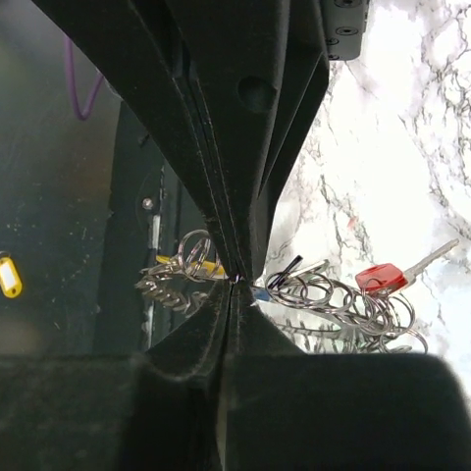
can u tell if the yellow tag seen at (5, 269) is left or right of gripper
Left
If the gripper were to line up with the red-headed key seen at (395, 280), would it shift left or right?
Right
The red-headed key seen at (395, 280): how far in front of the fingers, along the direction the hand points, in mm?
Around 20 millimeters
